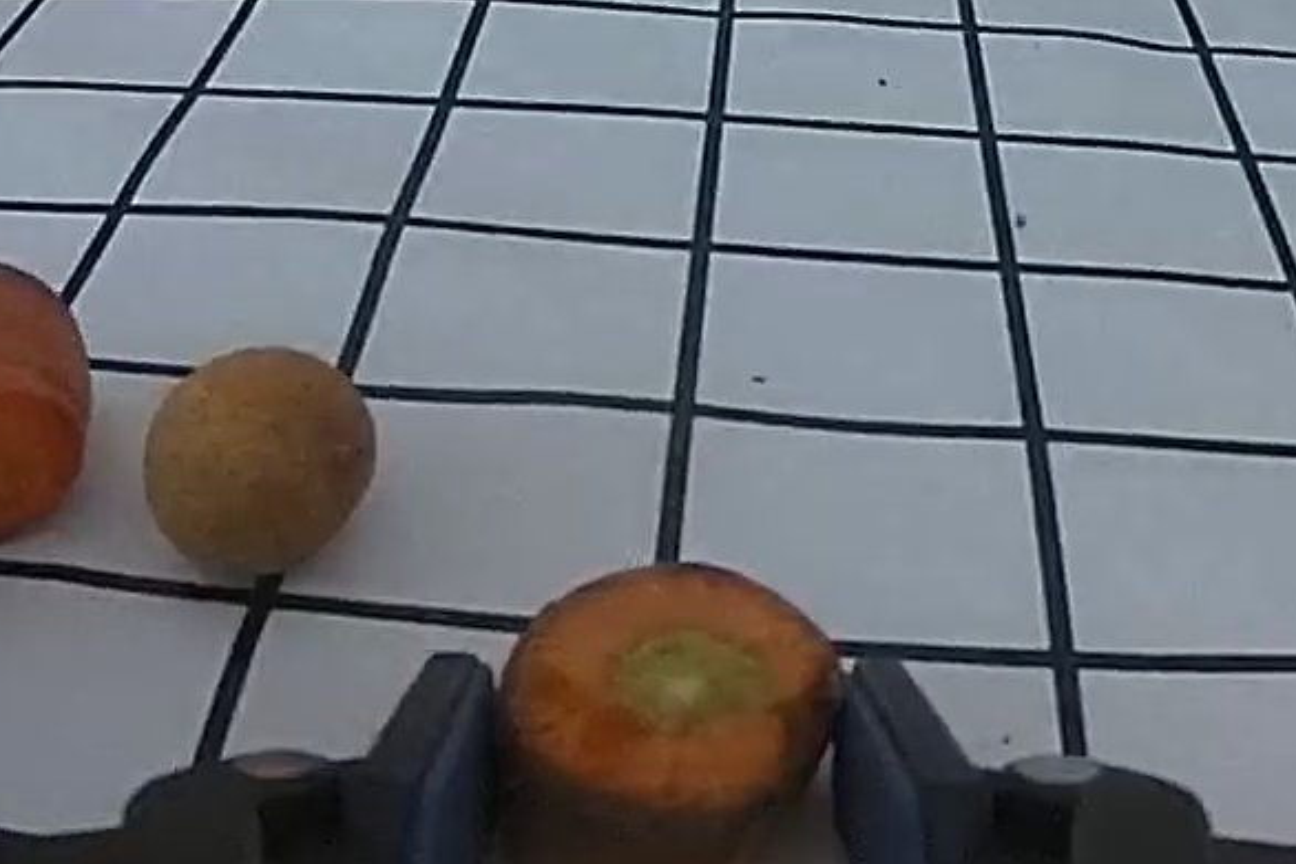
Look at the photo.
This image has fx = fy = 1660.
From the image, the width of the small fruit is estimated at three centimetres.
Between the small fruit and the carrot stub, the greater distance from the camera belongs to the small fruit.
